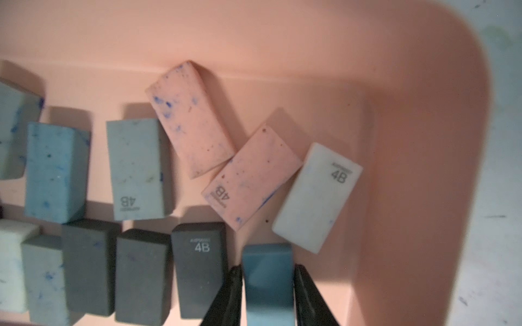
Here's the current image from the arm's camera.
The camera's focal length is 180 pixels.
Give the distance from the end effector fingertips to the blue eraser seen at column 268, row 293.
1.0 centimetres.
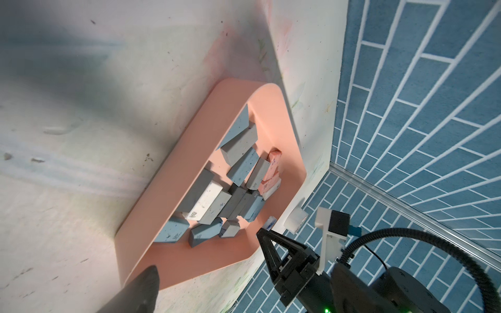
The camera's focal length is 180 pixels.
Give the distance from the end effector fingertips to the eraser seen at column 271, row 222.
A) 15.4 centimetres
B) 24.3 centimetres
B
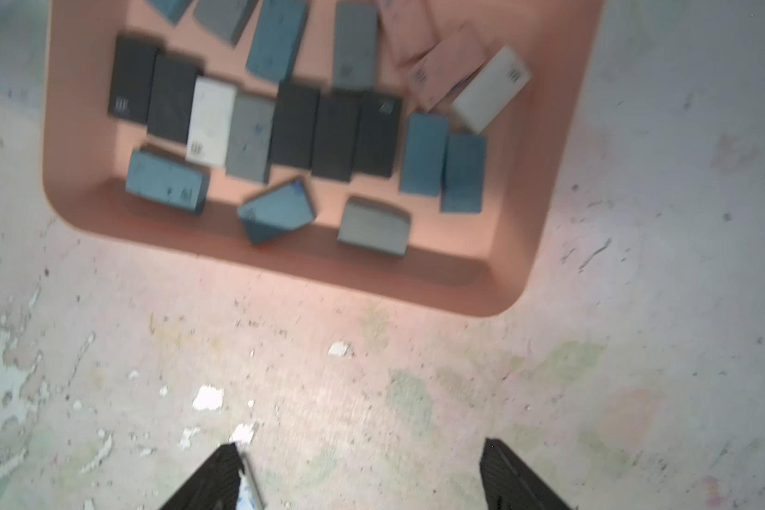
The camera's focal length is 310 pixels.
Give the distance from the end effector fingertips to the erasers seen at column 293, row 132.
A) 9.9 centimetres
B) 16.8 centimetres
B
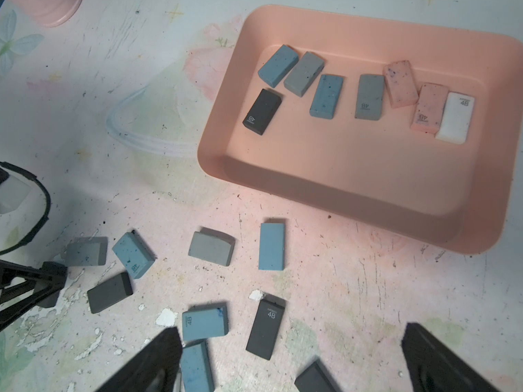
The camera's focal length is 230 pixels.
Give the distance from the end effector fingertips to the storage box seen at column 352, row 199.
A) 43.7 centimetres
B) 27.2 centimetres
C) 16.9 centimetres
C
